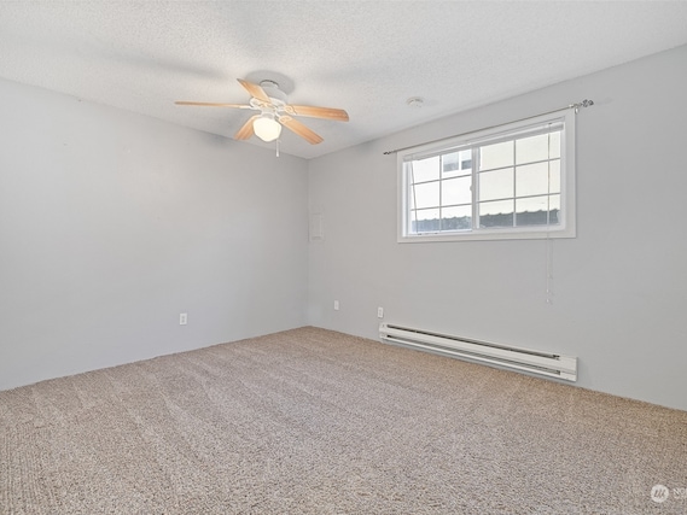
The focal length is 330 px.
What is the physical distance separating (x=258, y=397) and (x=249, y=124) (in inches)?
83.6

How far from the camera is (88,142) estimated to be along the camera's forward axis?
2.94 metres

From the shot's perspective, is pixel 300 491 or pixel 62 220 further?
pixel 62 220

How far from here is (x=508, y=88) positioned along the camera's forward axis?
2.64m

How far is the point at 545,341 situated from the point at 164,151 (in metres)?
3.96

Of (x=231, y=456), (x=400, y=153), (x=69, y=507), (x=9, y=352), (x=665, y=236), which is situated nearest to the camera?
(x=69, y=507)

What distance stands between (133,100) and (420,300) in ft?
10.8

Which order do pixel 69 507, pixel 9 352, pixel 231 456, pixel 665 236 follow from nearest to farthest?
pixel 69 507
pixel 231 456
pixel 665 236
pixel 9 352

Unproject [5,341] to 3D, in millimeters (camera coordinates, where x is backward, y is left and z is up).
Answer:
(-2570, 2561, -642)

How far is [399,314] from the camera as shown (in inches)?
144

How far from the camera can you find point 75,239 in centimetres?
287

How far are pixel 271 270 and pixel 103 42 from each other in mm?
2718

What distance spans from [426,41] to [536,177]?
146 centimetres

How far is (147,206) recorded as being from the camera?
10.8 feet

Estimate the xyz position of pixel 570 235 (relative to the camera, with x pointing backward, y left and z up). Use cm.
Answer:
(-247, -176, 17)

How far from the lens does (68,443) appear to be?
5.94ft

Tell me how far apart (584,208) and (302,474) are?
8.54ft

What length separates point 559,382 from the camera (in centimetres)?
252

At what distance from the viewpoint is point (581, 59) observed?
87.7 inches

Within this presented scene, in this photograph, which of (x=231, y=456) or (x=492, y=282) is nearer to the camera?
(x=231, y=456)

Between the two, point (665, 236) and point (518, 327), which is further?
point (518, 327)

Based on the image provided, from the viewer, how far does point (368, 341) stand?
382 cm

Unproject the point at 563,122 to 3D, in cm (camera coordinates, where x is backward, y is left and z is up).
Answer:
(-253, -174, 107)
